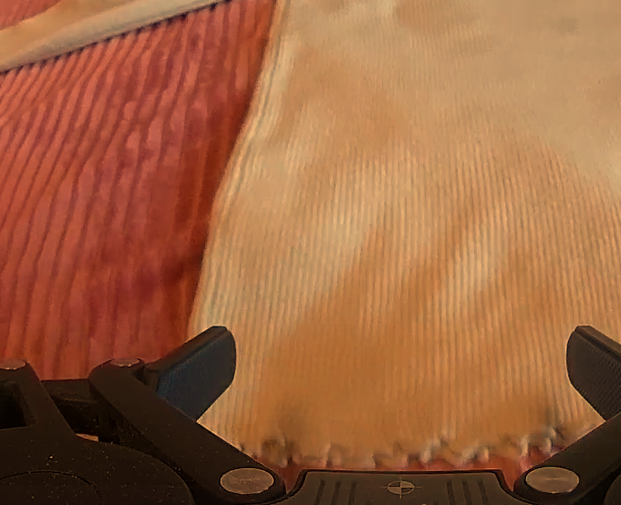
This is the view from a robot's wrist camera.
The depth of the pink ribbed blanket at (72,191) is 283 mm.
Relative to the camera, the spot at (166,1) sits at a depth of 352 mm.
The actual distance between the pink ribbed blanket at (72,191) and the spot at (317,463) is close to 203 mm.
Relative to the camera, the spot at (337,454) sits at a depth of 201 mm.
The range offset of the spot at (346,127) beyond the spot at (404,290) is 48 mm.
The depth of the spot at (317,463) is 201 mm.
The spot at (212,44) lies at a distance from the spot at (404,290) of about 222 mm.
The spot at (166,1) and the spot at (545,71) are 280 mm apart.
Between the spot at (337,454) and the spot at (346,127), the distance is 170 mm.
